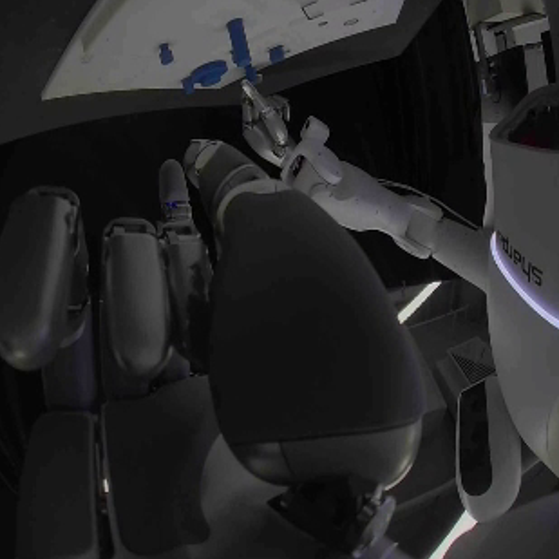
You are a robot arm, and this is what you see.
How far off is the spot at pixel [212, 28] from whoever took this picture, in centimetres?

16.7cm

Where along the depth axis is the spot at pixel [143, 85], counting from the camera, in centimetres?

26.7cm

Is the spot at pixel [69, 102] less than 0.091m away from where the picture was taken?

No

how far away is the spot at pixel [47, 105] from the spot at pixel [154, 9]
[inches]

8.4in

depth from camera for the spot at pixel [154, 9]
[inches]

4.3in

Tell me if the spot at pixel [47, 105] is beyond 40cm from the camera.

No

